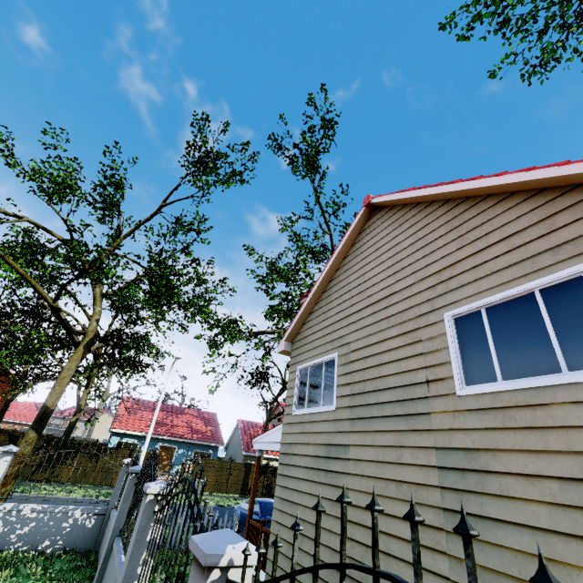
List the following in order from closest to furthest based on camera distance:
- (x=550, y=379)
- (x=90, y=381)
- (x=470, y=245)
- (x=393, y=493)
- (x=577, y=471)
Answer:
(x=577, y=471)
(x=550, y=379)
(x=393, y=493)
(x=470, y=245)
(x=90, y=381)

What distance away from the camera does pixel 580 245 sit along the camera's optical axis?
375 cm

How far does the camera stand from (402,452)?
4938mm

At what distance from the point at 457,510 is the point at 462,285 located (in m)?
3.33

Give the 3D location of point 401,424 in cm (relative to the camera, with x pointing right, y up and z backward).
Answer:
(193, -233, -513)

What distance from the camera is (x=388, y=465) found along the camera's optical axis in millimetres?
5074

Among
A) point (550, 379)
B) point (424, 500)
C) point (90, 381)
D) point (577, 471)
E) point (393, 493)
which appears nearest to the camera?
point (577, 471)

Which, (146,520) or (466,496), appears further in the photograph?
(146,520)

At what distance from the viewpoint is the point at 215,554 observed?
78.7 inches

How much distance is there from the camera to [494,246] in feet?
15.7

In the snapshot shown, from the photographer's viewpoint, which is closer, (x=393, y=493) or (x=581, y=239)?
(x=581, y=239)

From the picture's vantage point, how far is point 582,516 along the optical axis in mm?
2951

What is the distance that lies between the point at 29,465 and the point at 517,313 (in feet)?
93.4

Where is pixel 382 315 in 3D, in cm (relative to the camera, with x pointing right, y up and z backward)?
(202, -54, -650)

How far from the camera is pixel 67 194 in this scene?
12742 millimetres

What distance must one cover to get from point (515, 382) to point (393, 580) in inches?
151

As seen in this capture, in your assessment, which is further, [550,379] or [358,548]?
[358,548]

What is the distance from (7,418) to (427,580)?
72.0m

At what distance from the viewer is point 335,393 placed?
22.9 ft

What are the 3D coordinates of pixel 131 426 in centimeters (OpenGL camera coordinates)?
(-1483, -1255, -2705)

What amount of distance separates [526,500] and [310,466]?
4.50m

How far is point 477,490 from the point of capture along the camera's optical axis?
3799 millimetres

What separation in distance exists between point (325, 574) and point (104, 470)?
23.0m
